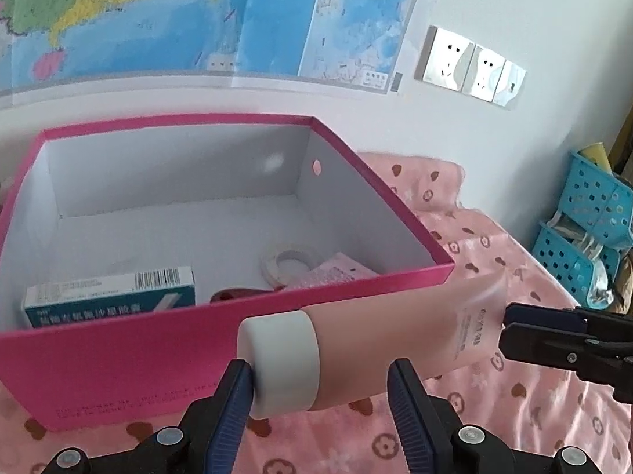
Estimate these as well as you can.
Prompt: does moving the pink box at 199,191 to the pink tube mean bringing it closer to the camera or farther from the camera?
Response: Closer.

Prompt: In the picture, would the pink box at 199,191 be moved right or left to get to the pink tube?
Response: Right.

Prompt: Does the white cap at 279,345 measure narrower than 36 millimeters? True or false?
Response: True.

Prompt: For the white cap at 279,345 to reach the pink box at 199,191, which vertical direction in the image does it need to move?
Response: Up.

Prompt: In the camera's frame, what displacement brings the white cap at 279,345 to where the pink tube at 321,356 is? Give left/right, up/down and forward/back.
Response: Right: 14 millimeters, then down: 4 millimeters, then forward: 4 millimeters.

